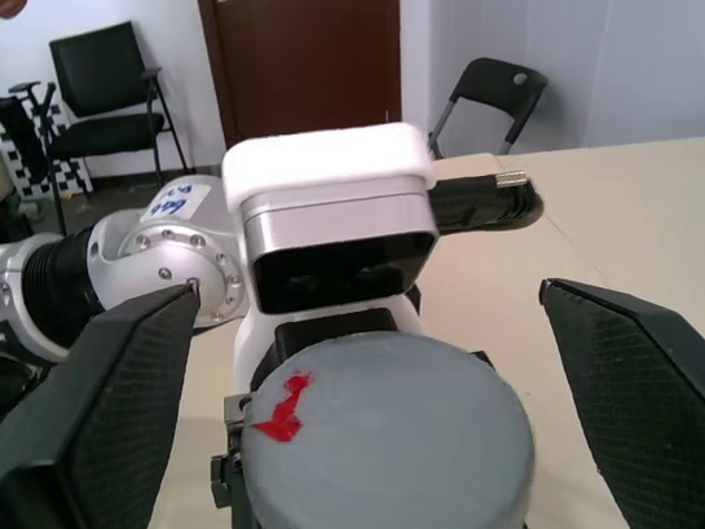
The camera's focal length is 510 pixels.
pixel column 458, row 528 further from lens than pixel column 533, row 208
nope
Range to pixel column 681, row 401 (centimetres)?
7 cm
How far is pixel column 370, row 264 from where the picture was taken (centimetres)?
11 cm
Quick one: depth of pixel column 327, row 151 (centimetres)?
10 cm
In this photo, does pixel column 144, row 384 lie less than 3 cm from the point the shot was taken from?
nope
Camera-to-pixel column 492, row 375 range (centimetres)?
9 cm
